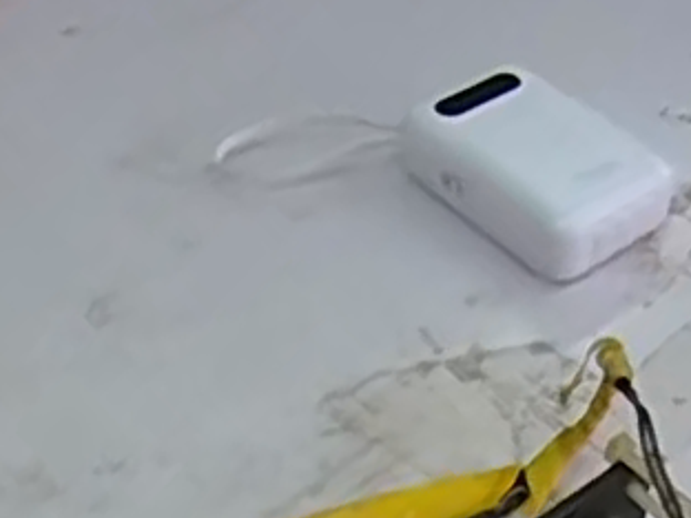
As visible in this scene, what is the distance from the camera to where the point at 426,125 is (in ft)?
1.796

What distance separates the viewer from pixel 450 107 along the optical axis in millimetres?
554

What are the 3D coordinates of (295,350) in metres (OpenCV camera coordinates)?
(-0.018, 0.034, 0.507)

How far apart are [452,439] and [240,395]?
81 mm

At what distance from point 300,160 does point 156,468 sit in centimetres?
16.8

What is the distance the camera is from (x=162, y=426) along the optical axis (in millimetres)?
482

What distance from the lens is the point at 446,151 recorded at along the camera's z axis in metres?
0.538

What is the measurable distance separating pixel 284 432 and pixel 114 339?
0.081 meters

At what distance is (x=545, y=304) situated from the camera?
0.510 m

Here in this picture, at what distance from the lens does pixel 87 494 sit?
1.519 feet

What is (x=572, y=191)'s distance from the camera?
1.678ft

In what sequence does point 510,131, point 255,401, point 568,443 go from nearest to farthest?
point 568,443 → point 255,401 → point 510,131

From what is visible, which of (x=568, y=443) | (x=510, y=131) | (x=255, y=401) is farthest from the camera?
(x=510, y=131)

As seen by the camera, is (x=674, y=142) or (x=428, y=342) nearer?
(x=428, y=342)

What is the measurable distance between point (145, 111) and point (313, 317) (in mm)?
181

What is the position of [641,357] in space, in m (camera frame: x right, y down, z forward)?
(0.110, 0.037, 0.484)

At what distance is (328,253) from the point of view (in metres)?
0.542

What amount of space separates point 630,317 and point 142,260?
19.7cm

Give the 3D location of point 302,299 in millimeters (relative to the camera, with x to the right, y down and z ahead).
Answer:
(-16, 16, 525)

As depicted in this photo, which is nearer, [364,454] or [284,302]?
[364,454]

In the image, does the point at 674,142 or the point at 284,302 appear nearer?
the point at 284,302

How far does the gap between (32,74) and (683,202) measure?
1.023 ft

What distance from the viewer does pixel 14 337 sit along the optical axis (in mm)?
517
